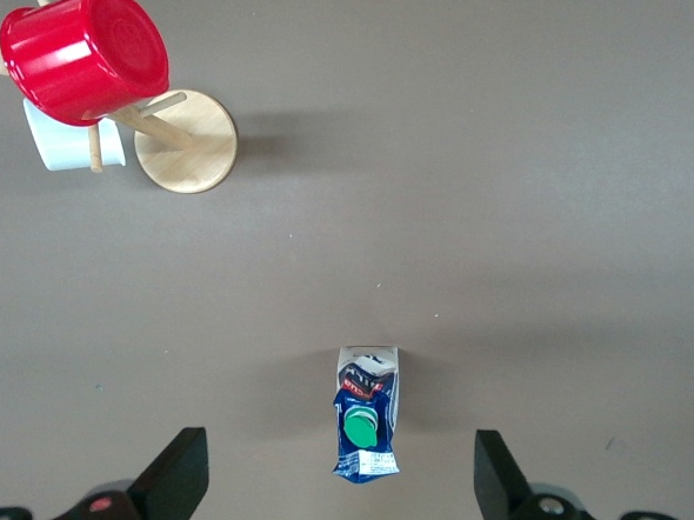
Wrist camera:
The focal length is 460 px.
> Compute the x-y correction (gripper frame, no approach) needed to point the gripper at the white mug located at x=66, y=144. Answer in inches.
left by 10.2 inches, up by 6.5 inches
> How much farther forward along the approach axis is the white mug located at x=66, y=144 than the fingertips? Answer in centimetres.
25.2 centimetres
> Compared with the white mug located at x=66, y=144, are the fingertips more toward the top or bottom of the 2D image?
bottom
